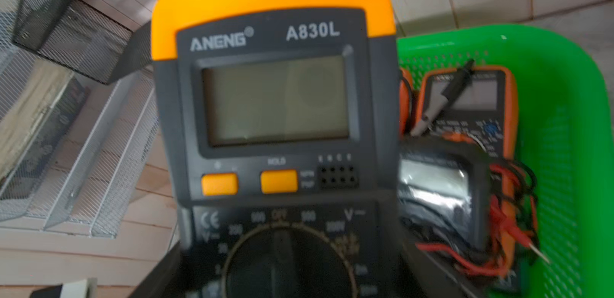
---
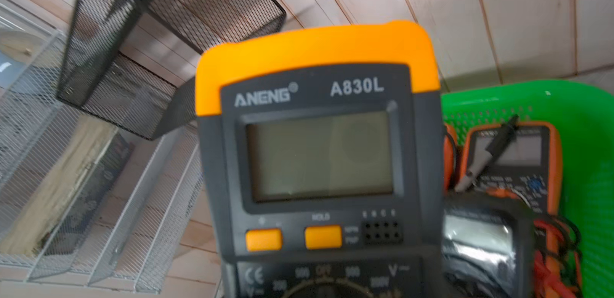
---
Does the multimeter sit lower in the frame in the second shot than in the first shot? Yes.
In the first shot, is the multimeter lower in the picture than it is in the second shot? No.
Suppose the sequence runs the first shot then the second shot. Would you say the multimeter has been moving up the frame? No.
